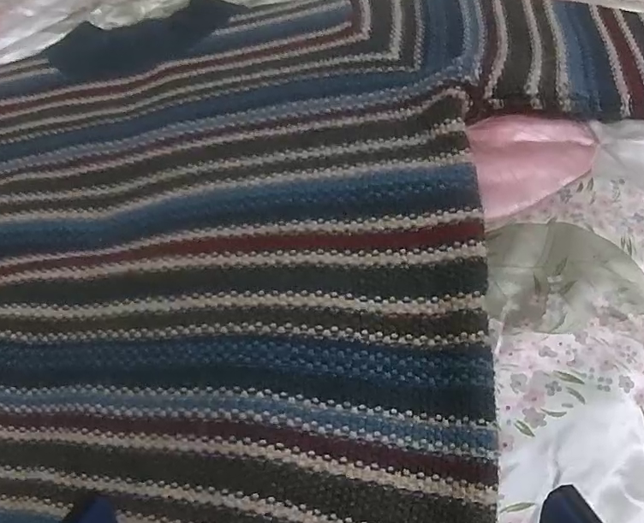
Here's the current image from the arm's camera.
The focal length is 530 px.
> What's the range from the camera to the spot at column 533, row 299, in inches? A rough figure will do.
The camera is 10in from the spot at column 533, row 299.
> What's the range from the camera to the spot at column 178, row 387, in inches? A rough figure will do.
The camera is 9in from the spot at column 178, row 387.
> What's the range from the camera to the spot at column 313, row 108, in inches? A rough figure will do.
The camera is 13in from the spot at column 313, row 108.
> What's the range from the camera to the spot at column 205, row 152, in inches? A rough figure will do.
The camera is 13in from the spot at column 205, row 152.
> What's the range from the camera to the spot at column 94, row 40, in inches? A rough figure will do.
The camera is 18in from the spot at column 94, row 40.
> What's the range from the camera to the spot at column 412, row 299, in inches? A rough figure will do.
The camera is 10in from the spot at column 412, row 299.
